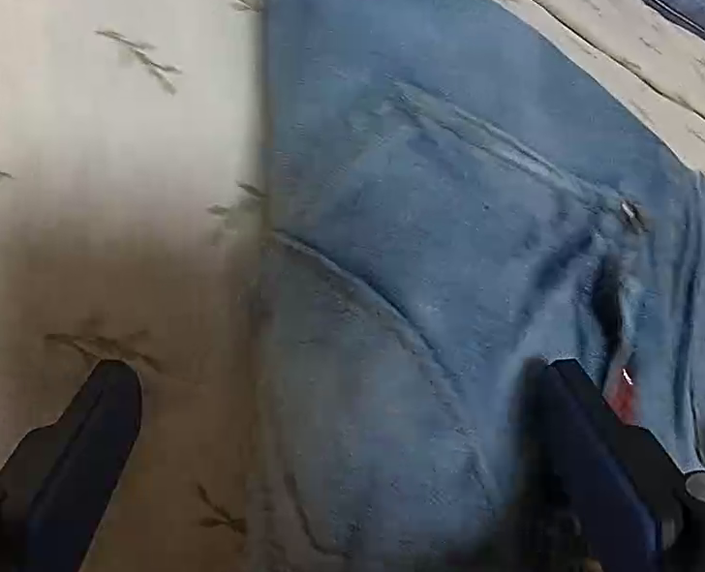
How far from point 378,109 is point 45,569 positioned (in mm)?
108

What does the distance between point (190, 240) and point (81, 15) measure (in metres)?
0.072

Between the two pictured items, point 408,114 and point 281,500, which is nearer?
point 281,500

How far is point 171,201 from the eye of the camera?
139 mm

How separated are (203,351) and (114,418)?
0.038 metres

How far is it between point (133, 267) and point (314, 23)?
73 millimetres

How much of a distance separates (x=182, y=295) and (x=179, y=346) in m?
0.012

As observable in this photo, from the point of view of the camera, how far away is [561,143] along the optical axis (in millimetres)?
155

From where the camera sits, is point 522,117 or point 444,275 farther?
point 522,117

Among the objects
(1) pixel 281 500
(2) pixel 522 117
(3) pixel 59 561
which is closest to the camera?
(3) pixel 59 561

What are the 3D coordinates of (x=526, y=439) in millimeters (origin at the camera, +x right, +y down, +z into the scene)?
(34, 31, 113)

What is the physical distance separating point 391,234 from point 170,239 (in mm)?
55

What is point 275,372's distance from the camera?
0.109 m

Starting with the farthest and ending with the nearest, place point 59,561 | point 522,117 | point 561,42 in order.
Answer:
point 561,42 > point 522,117 > point 59,561

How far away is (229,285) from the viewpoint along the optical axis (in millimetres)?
142

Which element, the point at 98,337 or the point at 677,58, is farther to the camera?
the point at 677,58

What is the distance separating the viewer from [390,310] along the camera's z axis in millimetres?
109

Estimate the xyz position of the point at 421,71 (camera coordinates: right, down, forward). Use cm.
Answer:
(1.7, -5.1, 13.6)

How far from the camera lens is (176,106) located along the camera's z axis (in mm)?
148

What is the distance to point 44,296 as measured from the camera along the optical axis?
0.116 meters

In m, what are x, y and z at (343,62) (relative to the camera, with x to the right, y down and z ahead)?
(-0.002, -0.051, 0.130)

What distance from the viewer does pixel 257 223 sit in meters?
0.151

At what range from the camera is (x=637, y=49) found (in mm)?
353
